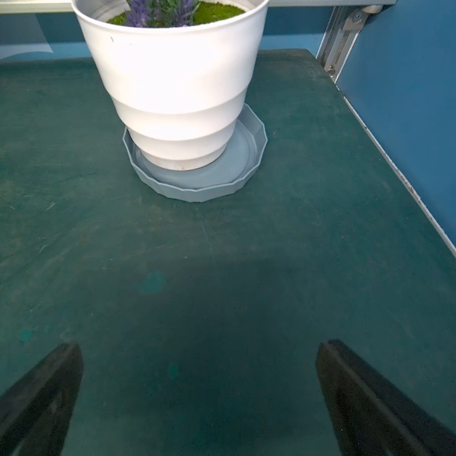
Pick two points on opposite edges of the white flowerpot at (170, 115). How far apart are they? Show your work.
Actual size ~ 10.4 cm
Edge pixels: (170, 28), (170, 169)
Size in pixels = 169 - 28 = 141 px
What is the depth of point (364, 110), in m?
0.379
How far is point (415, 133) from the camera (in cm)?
30.1
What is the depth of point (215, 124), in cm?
18.8
